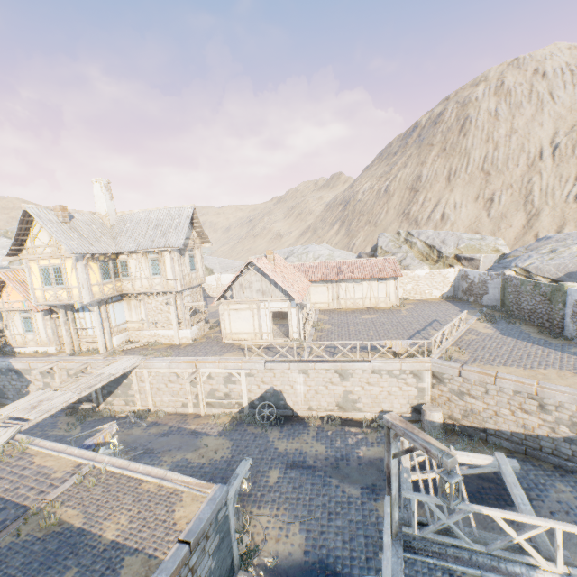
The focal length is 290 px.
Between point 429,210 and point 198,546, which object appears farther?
point 429,210

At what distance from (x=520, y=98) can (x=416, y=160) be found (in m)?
22.7

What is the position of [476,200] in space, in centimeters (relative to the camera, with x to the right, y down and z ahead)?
(3343, -1563, 5131)

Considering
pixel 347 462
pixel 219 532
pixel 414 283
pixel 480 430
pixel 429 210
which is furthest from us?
pixel 429 210

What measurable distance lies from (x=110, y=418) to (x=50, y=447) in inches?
323

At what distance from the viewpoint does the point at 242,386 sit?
56.2 feet

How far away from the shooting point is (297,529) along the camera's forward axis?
10273 mm

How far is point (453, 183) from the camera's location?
188 ft

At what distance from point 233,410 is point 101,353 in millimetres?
10067

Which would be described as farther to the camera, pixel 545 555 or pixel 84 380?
pixel 84 380

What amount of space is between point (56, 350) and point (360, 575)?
23.6 m

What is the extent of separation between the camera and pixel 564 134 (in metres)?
51.3

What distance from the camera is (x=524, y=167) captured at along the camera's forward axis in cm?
5072

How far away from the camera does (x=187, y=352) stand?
19312 millimetres

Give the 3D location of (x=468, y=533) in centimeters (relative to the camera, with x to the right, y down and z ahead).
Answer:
(425, 578, 681)

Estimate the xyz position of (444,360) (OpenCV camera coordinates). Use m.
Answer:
(8.35, 3.83, 15.40)

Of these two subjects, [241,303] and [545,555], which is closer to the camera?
[545,555]

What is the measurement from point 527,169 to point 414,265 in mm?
37453

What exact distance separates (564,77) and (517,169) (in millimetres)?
30575

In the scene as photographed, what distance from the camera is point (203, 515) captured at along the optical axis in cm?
749

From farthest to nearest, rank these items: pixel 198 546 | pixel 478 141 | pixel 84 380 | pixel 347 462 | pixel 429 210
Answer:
1. pixel 478 141
2. pixel 429 210
3. pixel 84 380
4. pixel 347 462
5. pixel 198 546

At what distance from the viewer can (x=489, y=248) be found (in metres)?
31.3

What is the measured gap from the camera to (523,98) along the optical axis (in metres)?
62.0
